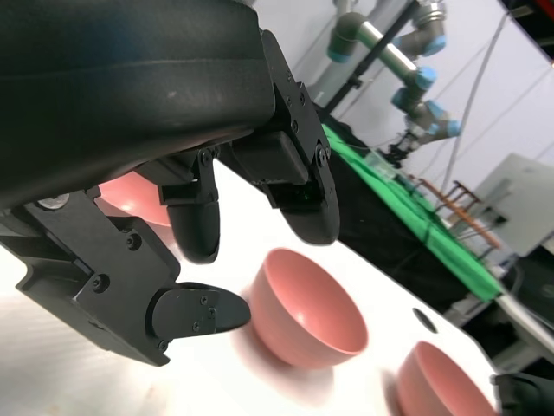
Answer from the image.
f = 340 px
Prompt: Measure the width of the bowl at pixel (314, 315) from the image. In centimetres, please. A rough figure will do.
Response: Looks like 10 cm.

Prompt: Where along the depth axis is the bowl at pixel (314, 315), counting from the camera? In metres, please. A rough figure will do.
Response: Close to 0.34 m.

